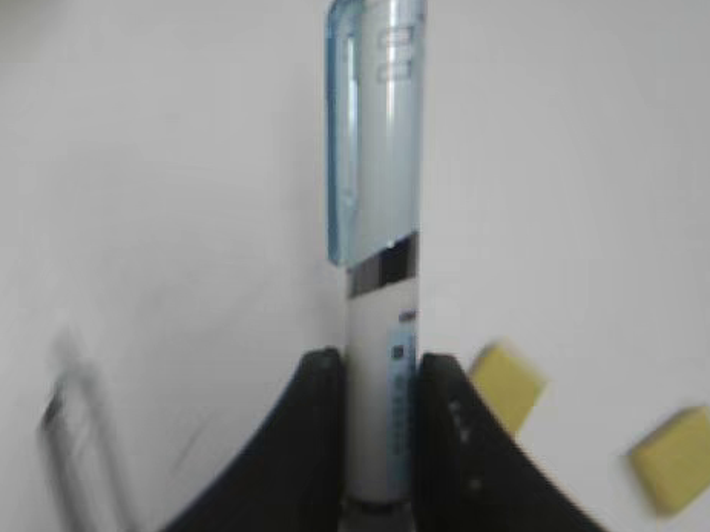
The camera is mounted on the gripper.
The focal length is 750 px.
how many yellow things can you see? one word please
two
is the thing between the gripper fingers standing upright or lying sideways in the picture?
upright in the picture
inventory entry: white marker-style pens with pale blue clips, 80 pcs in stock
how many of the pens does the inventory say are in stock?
the inventory says there are 80 pcs in stock.
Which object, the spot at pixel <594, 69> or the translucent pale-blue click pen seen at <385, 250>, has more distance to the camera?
spot at pixel <594, 69>
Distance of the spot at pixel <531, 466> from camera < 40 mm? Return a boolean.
false
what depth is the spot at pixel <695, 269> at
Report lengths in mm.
269
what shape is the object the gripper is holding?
long, thin and straight
